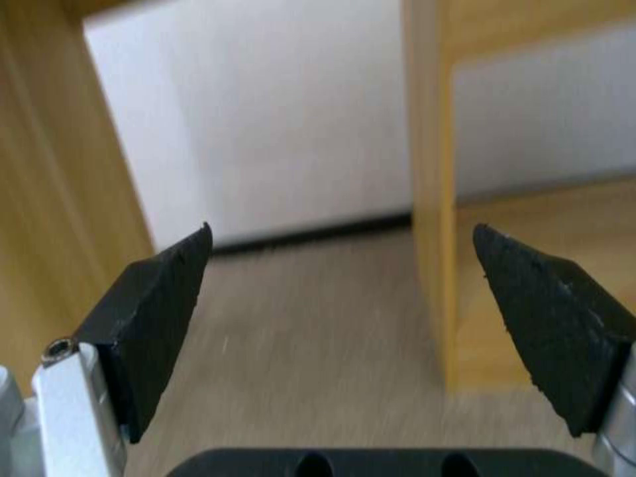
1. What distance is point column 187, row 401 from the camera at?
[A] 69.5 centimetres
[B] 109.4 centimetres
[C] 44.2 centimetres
A
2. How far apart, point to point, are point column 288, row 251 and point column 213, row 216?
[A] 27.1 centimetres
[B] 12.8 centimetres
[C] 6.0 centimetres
A
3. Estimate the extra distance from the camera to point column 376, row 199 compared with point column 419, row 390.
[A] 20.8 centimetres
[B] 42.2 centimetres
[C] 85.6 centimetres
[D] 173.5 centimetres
B
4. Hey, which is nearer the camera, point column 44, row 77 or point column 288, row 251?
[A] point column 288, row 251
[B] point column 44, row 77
B
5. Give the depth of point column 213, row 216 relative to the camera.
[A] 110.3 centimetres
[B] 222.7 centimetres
A
